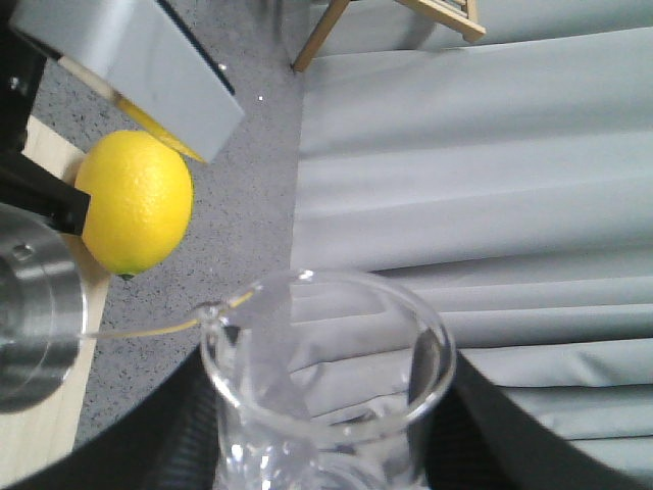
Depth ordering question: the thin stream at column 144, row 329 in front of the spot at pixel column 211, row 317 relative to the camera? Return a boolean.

false

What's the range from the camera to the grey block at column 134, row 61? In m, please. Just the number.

0.104

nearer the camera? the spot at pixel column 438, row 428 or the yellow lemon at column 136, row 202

spot at pixel column 438, row 428

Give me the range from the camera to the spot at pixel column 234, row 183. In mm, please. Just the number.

535

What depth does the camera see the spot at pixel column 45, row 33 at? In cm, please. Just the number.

10.0

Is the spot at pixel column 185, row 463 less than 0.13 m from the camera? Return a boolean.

true

